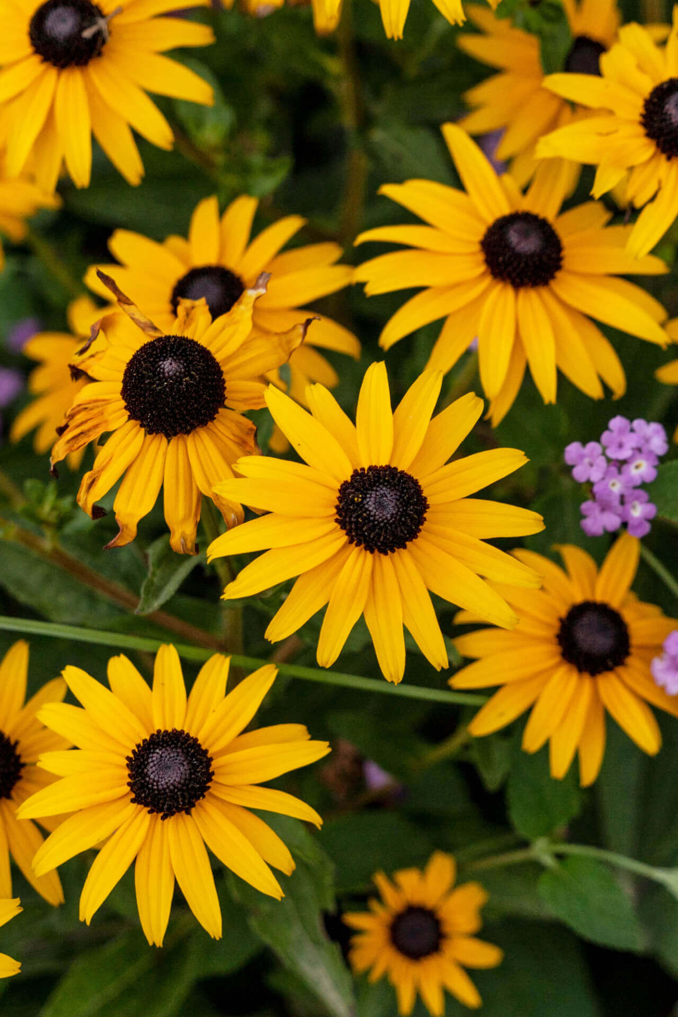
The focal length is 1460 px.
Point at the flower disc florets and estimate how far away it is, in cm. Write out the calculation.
Location: (173, 385)
Opposite edges: (121, 391), (224, 381)
Span in the image = sqrt((224 - 121)^2 + (391 - 381)^2) = 103 px
Real span ≈ 1.9 cm
Distance = focal length * real span / span in the image = 1460 * 1.9 / 103 = 26.9 cm
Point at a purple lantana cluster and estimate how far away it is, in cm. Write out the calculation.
Location: (618, 475)
Opposite edges: (606, 532), (630, 420)
Span in the image = sqrt((630 - 606)^2 + (532 - 420)^2) = 115 px
Real span ≈ 2.5 cm
Distance = focal length * real span / span in the image = 1460 * 2.5 / 115 = 31.7 cm
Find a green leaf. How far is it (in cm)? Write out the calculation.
Location: (591, 903)
Opposite edges: (550, 868), (641, 947)
Span in the image = sqrt((641 - 550)^2 + (947 - 868)^2) = 121 px
Real span ≈ 2.7 cm
Distance = focal length * real span / span in the image = 1460 * 2.7 / 121 = 32.6 cm
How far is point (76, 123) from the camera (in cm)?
33.1
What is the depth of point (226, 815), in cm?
28.0
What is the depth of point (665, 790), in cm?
40.6
